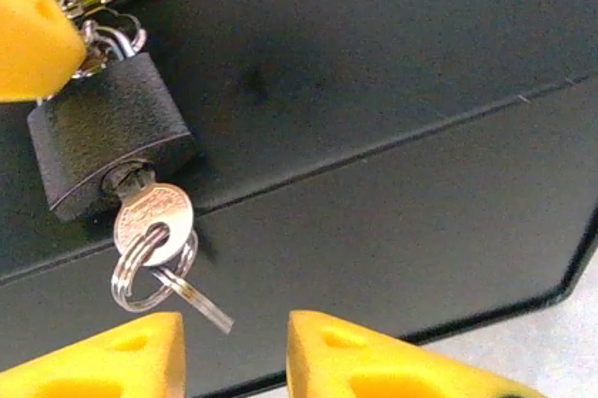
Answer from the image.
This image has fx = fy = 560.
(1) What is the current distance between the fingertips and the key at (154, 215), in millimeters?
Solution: Around 30 millimeters to the key at (154, 215).
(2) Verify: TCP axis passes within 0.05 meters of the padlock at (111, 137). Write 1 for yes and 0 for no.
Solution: 1
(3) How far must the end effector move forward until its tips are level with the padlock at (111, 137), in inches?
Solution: Approximately 1.4 inches.
